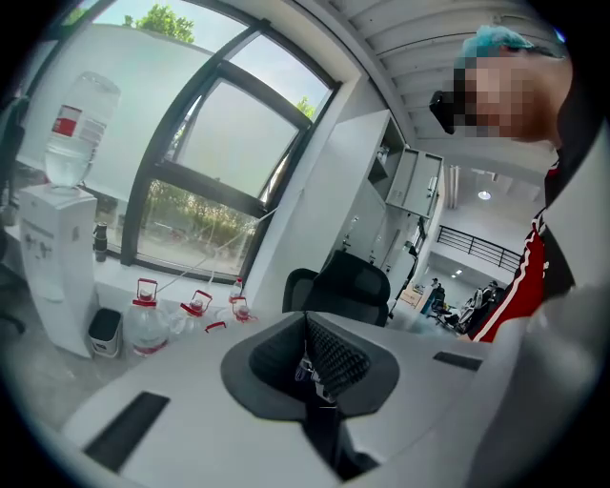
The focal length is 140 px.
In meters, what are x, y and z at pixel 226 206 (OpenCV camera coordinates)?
(-0.626, -0.266, 1.024)

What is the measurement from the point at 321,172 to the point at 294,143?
1.754ft

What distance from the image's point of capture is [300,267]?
0.735 metres

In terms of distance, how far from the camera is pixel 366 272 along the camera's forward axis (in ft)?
2.009

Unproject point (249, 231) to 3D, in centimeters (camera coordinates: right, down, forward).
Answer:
(-50.7, -8.2, 121.9)

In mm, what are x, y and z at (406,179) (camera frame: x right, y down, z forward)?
(608, -372, 742)

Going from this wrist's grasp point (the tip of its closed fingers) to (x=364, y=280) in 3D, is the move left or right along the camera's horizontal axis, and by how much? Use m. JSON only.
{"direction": "right", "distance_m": 0.247}

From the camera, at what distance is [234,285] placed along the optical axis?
92.5cm

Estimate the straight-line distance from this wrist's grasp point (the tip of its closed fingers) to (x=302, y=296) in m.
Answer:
0.465

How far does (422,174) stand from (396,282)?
112.0 cm

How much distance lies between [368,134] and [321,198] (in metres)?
0.437

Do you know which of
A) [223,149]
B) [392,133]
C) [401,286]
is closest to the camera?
[392,133]

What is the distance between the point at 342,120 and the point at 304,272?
1175mm

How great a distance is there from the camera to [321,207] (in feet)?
2.450

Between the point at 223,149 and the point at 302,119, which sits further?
the point at 302,119

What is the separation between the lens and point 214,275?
1.125 meters

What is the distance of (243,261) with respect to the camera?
1.293 metres

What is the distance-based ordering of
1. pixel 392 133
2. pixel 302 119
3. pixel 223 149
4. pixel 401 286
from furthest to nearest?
1. pixel 401 286
2. pixel 302 119
3. pixel 223 149
4. pixel 392 133

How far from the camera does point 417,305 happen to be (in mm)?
4056

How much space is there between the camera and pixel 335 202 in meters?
0.678

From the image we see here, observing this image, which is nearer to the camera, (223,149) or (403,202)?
(403,202)

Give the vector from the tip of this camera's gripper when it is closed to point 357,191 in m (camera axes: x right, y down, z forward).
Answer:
(0.217, -0.272, 0.491)

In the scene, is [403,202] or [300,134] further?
[300,134]

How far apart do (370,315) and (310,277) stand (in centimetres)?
36.8

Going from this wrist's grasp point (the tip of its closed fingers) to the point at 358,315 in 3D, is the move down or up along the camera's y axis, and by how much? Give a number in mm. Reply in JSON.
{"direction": "down", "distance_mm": 296}

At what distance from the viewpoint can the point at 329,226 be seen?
2.190 ft

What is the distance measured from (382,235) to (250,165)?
1.145 meters
